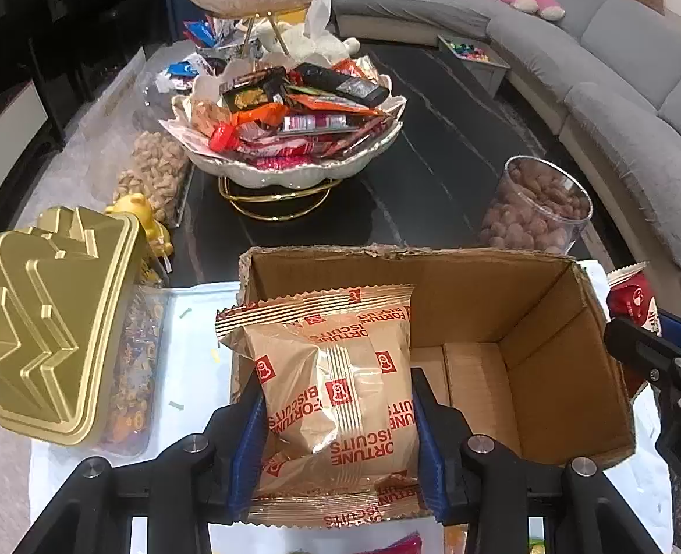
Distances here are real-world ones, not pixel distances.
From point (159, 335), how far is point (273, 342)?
28.0cm

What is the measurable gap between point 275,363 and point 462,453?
54mm

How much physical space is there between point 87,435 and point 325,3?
67.7 centimetres

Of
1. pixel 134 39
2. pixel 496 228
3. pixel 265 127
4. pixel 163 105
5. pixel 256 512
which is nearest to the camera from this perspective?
pixel 256 512

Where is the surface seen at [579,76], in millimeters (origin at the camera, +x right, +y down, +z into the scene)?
(833, -706, 895)

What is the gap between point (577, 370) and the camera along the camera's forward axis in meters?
0.217

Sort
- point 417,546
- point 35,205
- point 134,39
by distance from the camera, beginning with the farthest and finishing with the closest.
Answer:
point 134,39 → point 35,205 → point 417,546

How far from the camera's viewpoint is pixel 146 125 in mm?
380

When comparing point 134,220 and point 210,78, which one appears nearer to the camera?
point 134,220

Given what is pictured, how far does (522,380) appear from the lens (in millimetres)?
292

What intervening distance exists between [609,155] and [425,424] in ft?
3.693

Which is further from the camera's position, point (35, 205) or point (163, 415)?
point (35, 205)

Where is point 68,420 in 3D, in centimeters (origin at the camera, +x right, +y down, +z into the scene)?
(-18.7, 9.8, 17.9)

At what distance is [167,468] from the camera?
61 millimetres

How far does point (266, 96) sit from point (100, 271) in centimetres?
29.7

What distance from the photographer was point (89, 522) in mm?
43

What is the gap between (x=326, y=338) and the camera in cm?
10.0

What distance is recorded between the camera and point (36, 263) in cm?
17.9

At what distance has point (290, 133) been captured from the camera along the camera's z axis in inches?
13.47

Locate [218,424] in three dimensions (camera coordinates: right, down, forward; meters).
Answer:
(-0.030, 0.037, 0.080)

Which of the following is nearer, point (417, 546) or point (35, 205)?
point (417, 546)

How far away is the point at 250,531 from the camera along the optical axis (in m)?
0.237

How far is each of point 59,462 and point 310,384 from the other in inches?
13.73
